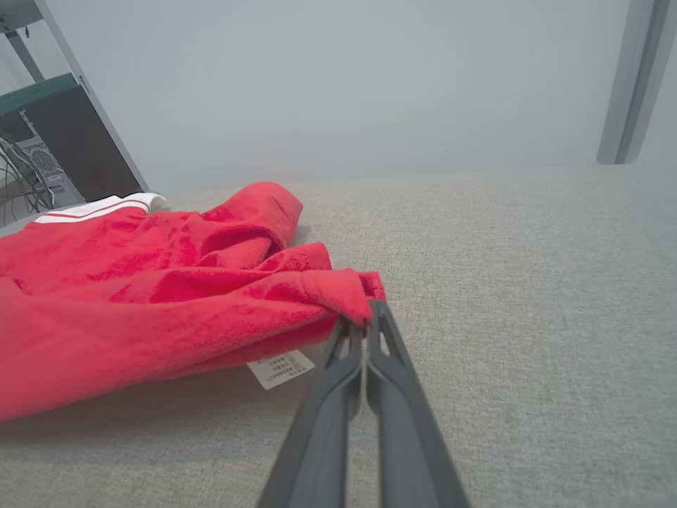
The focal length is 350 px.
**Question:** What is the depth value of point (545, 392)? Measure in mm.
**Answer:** About 140 millimetres.

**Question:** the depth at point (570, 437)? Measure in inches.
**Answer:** 4.9 inches.

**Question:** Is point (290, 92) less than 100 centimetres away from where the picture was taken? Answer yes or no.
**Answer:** yes

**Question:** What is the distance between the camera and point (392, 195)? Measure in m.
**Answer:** I'd estimate 0.327 metres.

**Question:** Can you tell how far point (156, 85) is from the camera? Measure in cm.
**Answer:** Somewhere near 70.8 centimetres.

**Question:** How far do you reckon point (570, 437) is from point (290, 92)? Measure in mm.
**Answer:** About 641 millimetres.

